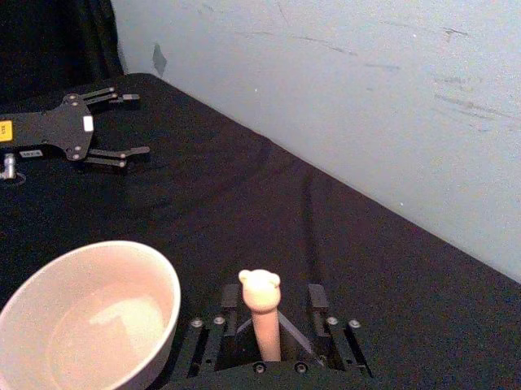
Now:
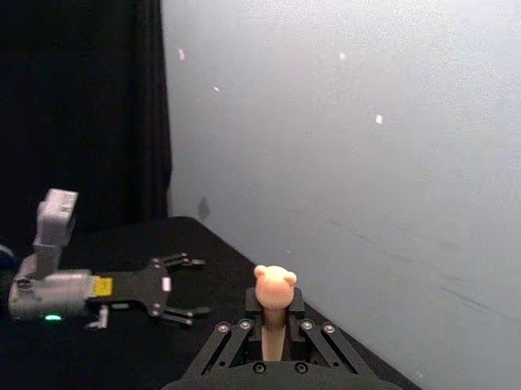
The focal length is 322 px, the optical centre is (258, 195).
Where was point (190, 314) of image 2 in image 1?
[124, 156]
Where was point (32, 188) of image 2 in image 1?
out of view
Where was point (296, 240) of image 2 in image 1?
[264, 73]
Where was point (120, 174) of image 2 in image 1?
[49, 24]
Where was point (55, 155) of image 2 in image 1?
out of view
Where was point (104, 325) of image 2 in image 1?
[11, 175]
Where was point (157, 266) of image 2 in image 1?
[75, 103]
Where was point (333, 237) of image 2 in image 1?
[307, 59]
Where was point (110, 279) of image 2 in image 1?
[9, 123]
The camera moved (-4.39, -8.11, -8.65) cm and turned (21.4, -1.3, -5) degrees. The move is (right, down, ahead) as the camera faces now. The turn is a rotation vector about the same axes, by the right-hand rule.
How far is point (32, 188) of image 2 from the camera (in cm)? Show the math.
In image 1: out of view, so can't triangulate
Depth ≈ 85.5 cm
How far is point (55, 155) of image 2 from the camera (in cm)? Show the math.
In image 1: out of view, so can't triangulate
Depth ≈ 86.4 cm
